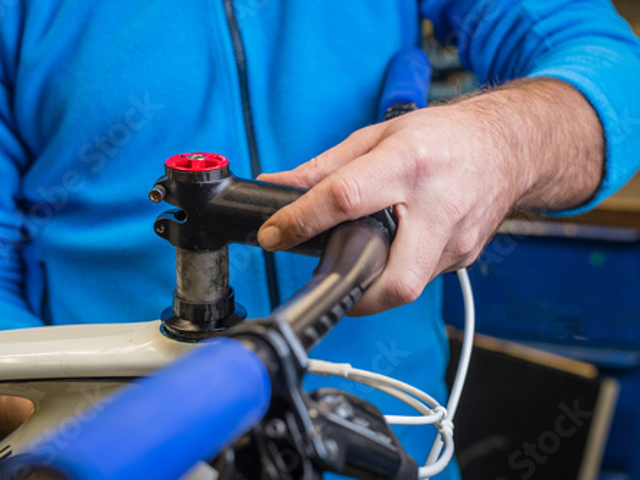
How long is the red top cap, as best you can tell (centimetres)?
3.5 cm
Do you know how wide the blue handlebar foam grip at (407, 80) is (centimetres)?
3.4 cm
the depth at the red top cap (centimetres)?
57.8 cm
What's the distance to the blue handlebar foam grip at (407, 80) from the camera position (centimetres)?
76.4 cm
